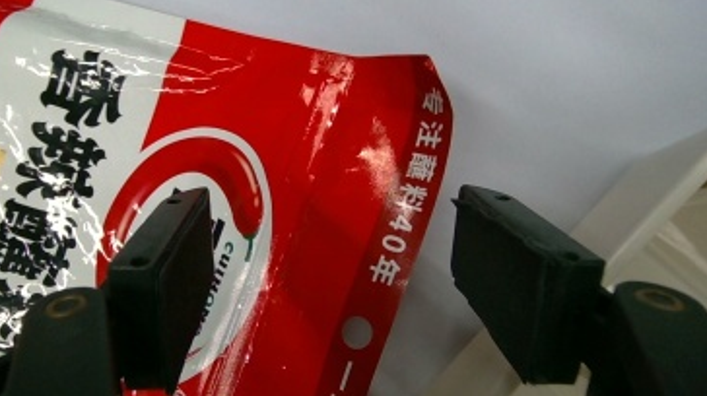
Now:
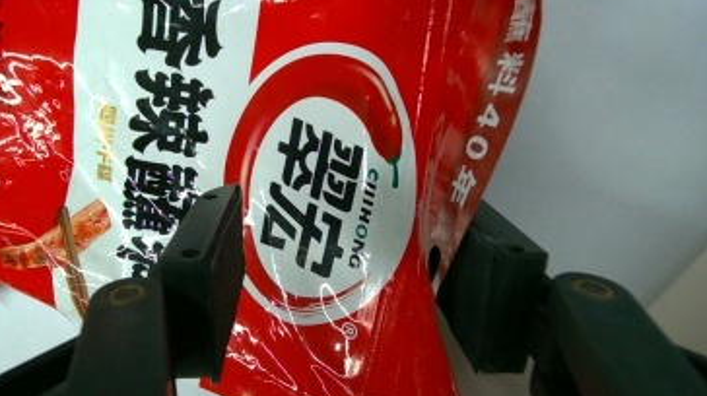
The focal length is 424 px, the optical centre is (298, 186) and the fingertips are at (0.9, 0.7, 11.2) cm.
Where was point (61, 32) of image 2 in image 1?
out of view
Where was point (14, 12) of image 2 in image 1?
out of view
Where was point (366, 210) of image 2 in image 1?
[216, 280]
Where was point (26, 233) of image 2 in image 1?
out of view
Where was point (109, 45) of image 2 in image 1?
[11, 94]
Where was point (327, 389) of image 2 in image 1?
out of view
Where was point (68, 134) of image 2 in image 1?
out of view
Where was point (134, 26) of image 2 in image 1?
[40, 82]
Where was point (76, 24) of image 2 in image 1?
out of view
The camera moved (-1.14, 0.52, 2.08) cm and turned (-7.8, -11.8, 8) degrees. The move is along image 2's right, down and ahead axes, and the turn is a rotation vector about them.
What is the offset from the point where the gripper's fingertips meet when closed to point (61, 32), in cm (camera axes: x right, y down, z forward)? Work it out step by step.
In image 1: out of view, so can't triangulate
Estimated depth: about 13.7 cm
Right of the camera: about -7.8 cm
Down from the camera: about -5.1 cm
From the fingertips = (right, down, depth) - fingertips = (-7.8, -5.1, 13.7) - (0.9, 0.7, 11.2) = (-8.7, -5.8, 2.5) cm
Between the fingers? no
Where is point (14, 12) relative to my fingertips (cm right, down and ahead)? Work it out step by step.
In image 1: out of view, so can't triangulate
Estimated depth: about 13.9 cm
Right of the camera = (x - centre x) * depth / focal length = (14 - 298) * 13.9 / 424 = -9.3 cm
Down from the camera = (y - centre y) * depth / focal length = (12 - 186) * 13.9 / 424 = -5.7 cm
From the fingertips = (right, down, depth) - fingertips = (-9.3, -5.7, 13.9) - (0.9, 0.7, 11.2) = (-10.2, -6.4, 2.7) cm
Between the fingers? no
